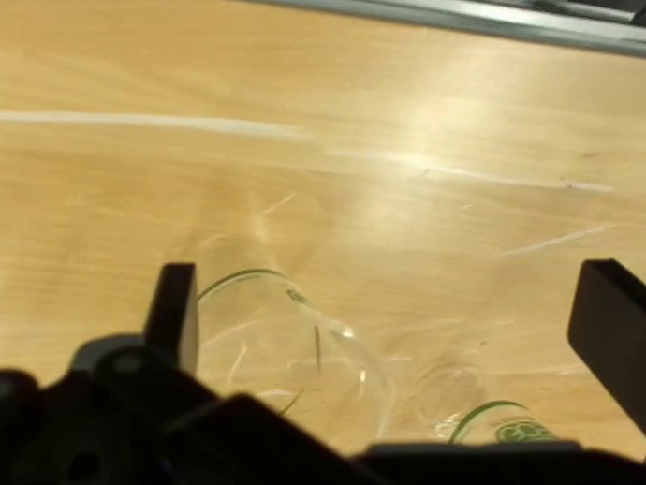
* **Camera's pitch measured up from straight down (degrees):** 32
